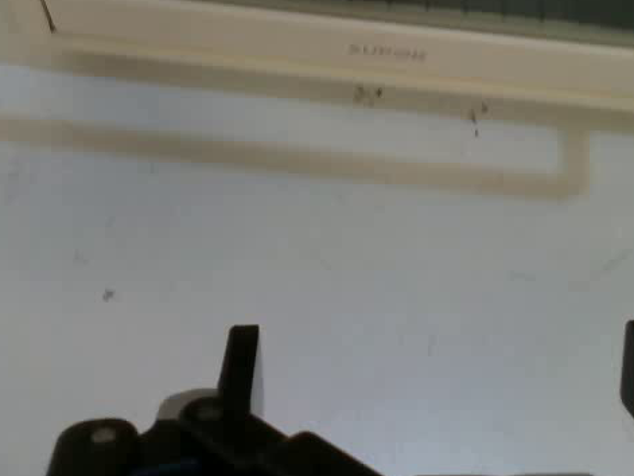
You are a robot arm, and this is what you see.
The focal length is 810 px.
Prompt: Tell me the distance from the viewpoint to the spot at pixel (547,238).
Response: roughly 0.497 metres

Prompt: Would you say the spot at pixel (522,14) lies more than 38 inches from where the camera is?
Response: no

